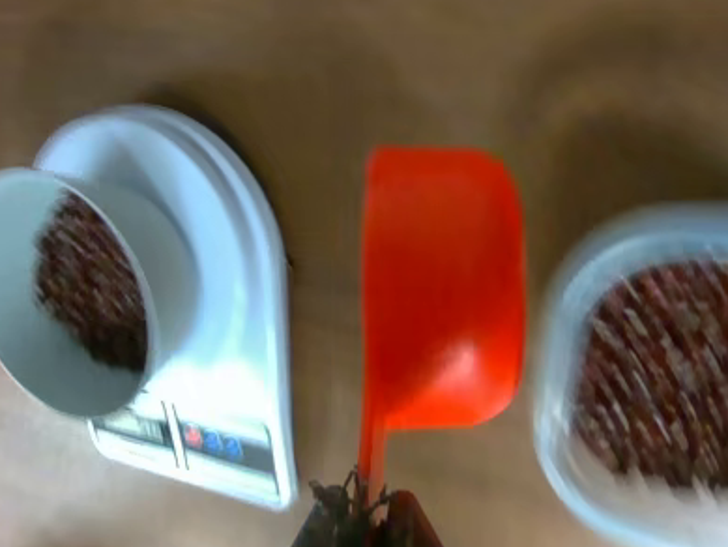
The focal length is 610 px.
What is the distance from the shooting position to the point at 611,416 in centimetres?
21.5

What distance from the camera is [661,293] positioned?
199 mm

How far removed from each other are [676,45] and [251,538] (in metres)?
0.36

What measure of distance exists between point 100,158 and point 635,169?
248 mm

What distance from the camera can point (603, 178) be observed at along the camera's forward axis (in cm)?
24.7

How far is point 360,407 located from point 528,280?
118 millimetres

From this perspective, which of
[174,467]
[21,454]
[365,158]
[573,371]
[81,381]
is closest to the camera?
[573,371]

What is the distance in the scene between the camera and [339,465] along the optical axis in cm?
34.5

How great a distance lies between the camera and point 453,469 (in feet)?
1.03

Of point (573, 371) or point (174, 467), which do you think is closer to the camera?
point (573, 371)

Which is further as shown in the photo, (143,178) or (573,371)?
(143,178)

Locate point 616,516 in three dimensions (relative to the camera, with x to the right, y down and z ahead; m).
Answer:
(0.090, 0.087, 0.211)

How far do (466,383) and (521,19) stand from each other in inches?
7.78

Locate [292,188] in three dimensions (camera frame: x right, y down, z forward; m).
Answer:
(-0.035, -0.043, 0.309)

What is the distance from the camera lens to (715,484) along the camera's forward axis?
0.698 feet

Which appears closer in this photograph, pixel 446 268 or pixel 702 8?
pixel 446 268

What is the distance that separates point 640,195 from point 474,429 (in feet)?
0.45

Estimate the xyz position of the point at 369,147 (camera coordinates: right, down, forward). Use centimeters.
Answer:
(0.3, -5.9, 28.7)

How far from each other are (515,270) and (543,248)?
0.584 feet

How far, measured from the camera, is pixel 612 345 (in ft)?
0.68

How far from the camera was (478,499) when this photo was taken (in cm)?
31.4

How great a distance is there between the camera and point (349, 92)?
11.16 inches

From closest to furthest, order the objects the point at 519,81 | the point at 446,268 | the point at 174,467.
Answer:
the point at 446,268, the point at 519,81, the point at 174,467
